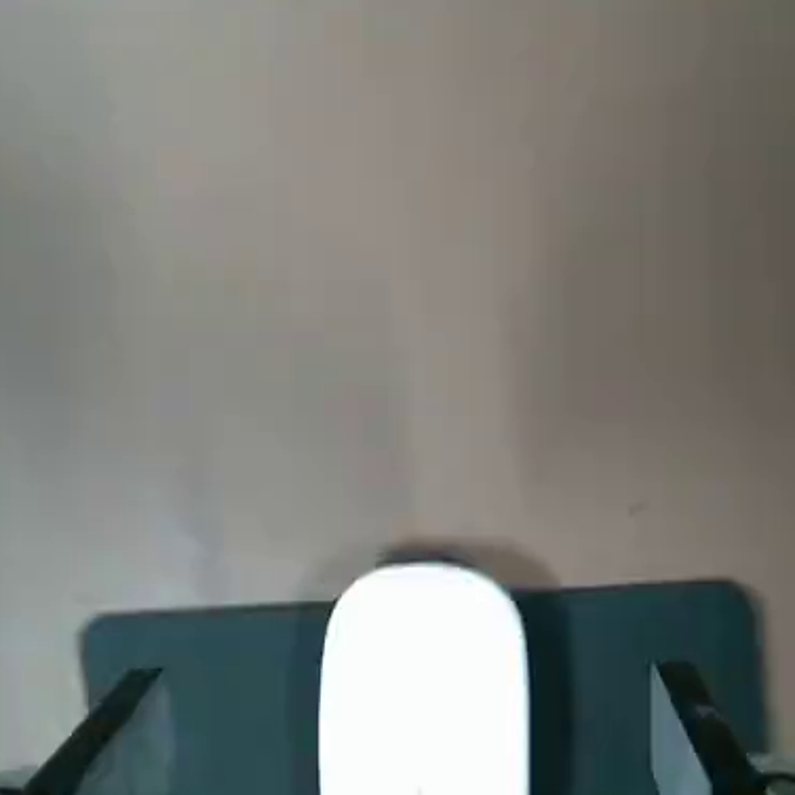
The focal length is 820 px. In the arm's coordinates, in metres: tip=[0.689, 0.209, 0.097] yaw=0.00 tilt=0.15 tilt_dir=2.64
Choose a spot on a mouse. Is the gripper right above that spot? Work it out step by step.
Mouse: at (424, 711)
Where the gripper would land: (475, 553)
Offset right in the image: about -0.012 m
Offset up in the image: about -0.040 m
Image right, in the arm's axes = (cos(yaw), sin(yaw)) = (cos(0.00), sin(0.00)) = (1.000, 0.000)
Image up, in the arm's axes = (-sin(yaw), cos(yaw)) = (0.000, 1.000)
Move = offset right * image right + offset up * image up = -0.012 * (1.000, 0.000) + (-0.040) * (0.000, 1.000) = (-0.012, -0.040) m
Goal = tip + move = (0.689, 0.209) + (-0.012, -0.040) = (0.677, 0.169) m
Length of the move = sqrt((-0.012)^2 + (-0.040)^2) = 0.042 m
Lined up (within 0.02 m)? 0.042 >= 0.02, so no
